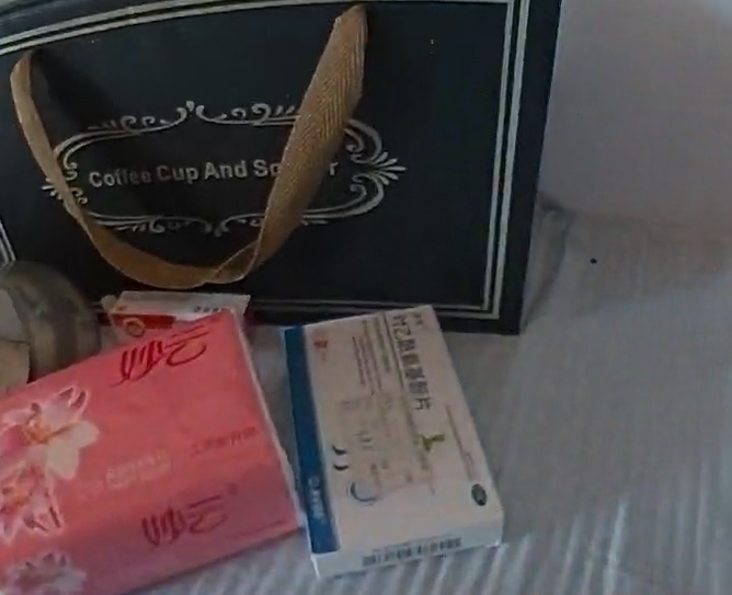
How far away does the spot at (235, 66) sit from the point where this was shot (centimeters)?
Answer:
Somewhere near 22.8 cm.
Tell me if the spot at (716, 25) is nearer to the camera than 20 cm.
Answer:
No.
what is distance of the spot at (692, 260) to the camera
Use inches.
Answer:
13.4 in, roughly.
